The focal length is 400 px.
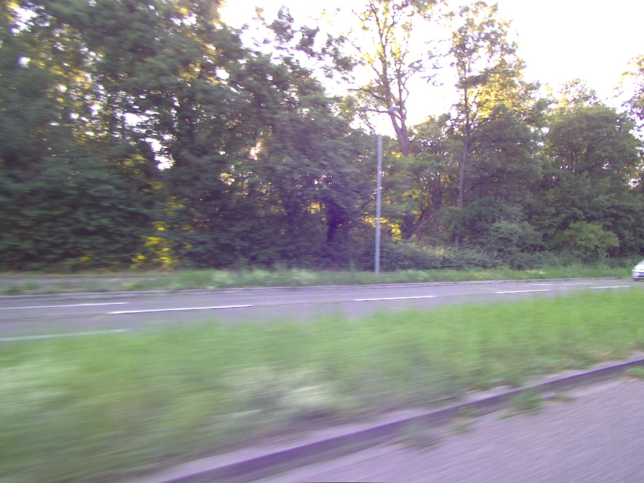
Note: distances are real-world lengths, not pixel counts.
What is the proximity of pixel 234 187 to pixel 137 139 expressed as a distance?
438 cm

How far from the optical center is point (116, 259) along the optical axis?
19247mm

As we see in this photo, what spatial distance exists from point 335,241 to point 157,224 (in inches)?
345

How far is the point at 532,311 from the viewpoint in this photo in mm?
5843

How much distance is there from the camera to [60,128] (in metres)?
15.5

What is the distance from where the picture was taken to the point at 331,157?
17.2 m

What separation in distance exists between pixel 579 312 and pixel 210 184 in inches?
583

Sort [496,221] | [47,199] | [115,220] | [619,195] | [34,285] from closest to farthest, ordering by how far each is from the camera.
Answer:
1. [34,285]
2. [47,199]
3. [115,220]
4. [496,221]
5. [619,195]

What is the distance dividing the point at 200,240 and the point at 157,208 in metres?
2.23

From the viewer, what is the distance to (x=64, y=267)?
51.6 feet

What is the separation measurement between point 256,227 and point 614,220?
3522 centimetres

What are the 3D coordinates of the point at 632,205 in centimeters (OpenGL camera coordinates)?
(2686, 296, -3270)

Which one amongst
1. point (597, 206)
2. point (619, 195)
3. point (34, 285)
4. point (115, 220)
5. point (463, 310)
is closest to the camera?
point (463, 310)

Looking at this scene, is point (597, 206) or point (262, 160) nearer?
point (262, 160)

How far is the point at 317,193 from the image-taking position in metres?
17.0

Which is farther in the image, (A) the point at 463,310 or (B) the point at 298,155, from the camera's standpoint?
(B) the point at 298,155

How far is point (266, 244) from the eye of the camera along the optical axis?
65.2 ft

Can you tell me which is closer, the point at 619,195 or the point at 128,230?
the point at 128,230

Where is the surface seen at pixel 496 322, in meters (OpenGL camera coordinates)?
(2.57, -1.14, -5.69)

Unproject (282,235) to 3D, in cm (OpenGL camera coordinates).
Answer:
(-198, 29, -2020)

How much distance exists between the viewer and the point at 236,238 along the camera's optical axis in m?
18.7

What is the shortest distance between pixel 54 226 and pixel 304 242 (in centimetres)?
1014

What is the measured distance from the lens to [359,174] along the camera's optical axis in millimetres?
19031
